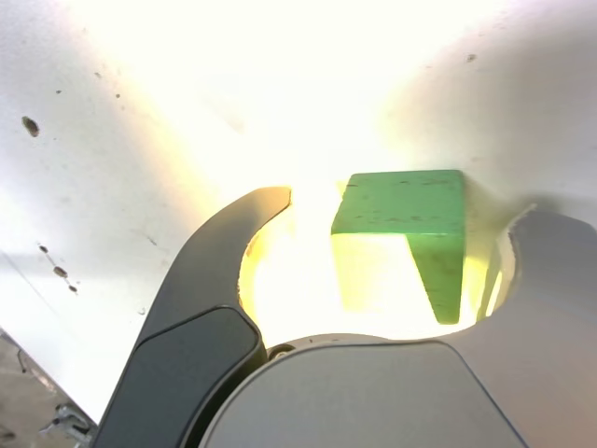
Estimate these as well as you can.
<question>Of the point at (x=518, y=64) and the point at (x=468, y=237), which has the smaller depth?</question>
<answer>point at (x=518, y=64)</answer>
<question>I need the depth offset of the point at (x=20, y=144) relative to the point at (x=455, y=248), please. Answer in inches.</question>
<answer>3.6</answer>
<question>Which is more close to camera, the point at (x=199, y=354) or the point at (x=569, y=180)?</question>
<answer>point at (x=199, y=354)</answer>
